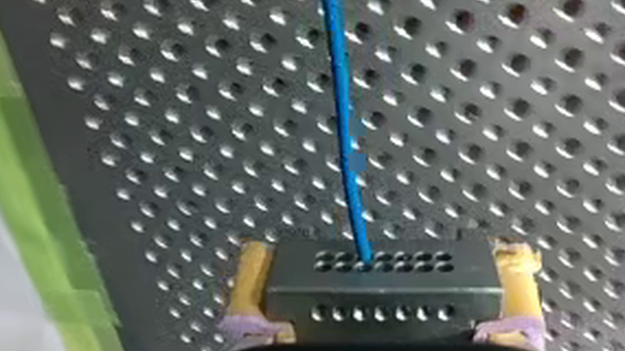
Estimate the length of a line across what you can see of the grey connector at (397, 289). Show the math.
Physical size ≈ 4.1 cm
Endpoints: (262, 289), (503, 289)
Size in pixels = 503 − 262 = 241 px
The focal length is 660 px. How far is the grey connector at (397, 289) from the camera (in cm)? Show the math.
Depth = focal length × physical size ÷ size in pixels = 660 × 4.1 ÷ 241 = 11.2 cm
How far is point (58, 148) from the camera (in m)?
0.315
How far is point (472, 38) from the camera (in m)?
0.256
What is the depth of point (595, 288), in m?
0.314
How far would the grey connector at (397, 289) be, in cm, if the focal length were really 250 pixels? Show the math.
Depth = focal length × physical size ÷ size in pixels = 250 × 4.1 ÷ 241 = 4.3 cm
